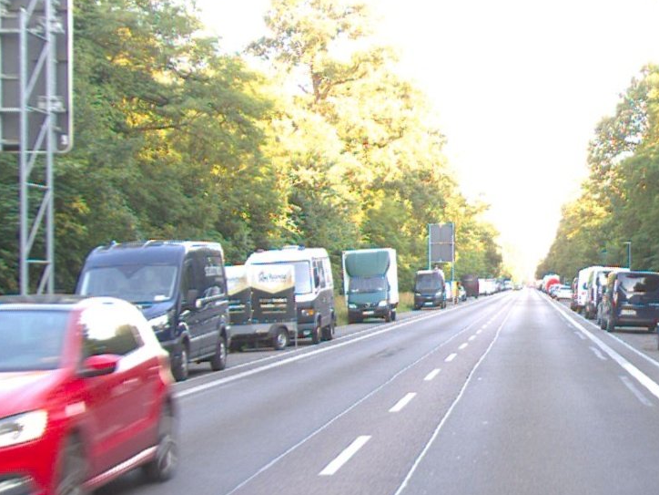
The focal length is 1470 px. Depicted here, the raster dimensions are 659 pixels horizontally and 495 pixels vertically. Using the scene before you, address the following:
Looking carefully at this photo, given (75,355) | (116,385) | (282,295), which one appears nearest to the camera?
(116,385)

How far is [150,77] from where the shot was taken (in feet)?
162

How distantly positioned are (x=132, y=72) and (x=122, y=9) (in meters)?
3.36

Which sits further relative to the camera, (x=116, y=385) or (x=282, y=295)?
(x=282, y=295)

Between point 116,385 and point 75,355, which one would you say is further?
point 75,355

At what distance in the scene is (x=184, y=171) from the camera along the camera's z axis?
65.3m

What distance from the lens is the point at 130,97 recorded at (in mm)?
49246

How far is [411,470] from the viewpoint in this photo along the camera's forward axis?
12415 mm

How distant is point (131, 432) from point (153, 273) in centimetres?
1614

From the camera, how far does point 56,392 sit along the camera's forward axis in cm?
1024

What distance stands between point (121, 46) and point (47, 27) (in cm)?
2969

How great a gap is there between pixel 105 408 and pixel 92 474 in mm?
463

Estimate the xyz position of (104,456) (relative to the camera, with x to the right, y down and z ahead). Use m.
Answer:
(-1.51, 1.35, 10.31)

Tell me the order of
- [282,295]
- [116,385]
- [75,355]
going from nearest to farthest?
[116,385]
[75,355]
[282,295]

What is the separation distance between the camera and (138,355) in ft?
36.7

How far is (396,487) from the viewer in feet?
37.8

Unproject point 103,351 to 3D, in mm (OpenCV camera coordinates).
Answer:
(-1742, 777, 11880)

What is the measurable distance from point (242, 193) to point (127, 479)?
186 feet

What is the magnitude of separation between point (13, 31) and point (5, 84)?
0.73 meters

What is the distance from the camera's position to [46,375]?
34.7 feet

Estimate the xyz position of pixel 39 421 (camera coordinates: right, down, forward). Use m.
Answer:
(-1.87, 1.08, 9.99)

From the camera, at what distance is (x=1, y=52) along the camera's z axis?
2220cm
